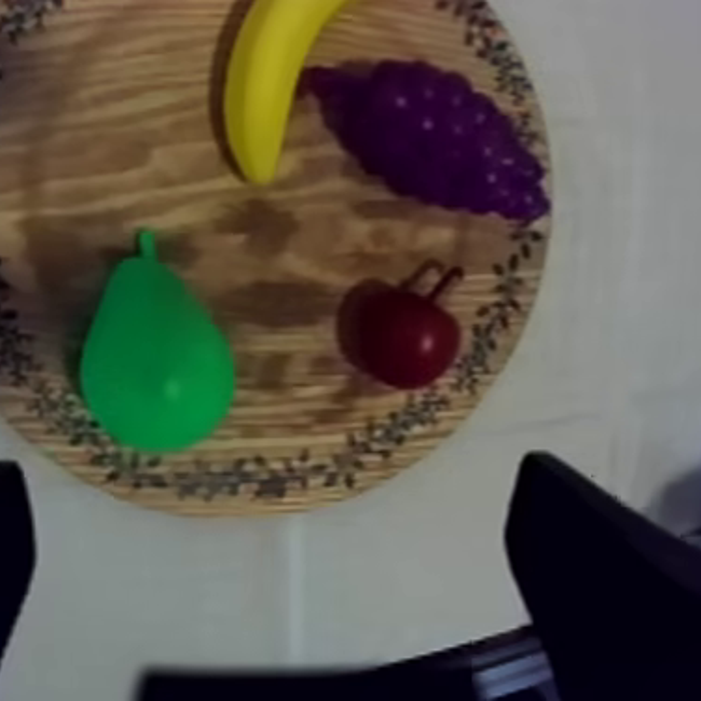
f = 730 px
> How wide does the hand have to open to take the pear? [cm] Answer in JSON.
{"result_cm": 6.8}
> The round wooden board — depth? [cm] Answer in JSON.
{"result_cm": 32.4}
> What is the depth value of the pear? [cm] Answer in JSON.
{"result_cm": 30.4}
